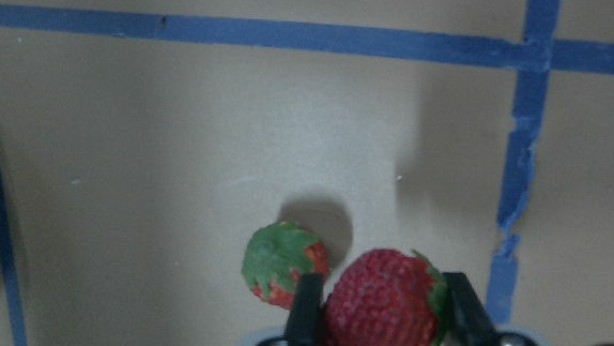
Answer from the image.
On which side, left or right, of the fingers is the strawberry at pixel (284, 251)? left
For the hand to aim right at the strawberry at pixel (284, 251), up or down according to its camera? up
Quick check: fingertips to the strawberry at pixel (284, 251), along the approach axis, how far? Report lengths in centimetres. 1.6cm
